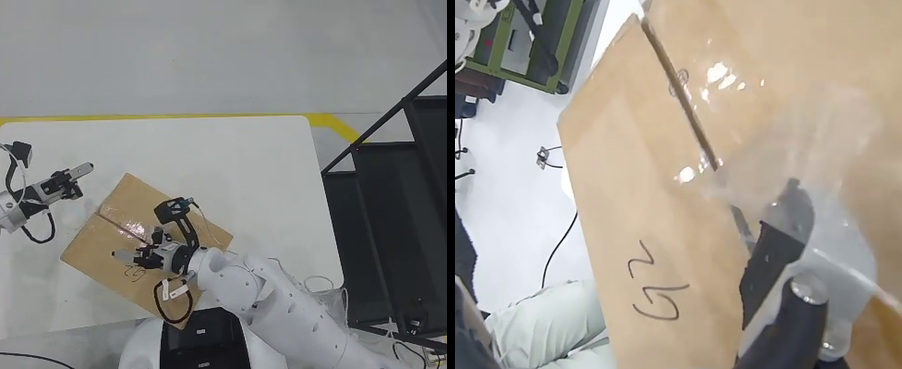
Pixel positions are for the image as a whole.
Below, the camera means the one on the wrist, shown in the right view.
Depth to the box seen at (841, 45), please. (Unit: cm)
Roughly 12.4 centimetres.
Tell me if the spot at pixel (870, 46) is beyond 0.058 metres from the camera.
yes
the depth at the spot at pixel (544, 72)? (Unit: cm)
The spot at pixel (544, 72) sits about 158.5 centimetres away.
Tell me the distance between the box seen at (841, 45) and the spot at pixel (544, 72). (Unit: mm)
approx 1744 millimetres
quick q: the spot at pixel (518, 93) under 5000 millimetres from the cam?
yes
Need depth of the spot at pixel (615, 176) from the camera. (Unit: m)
It's roughly 0.204 metres from the lens.
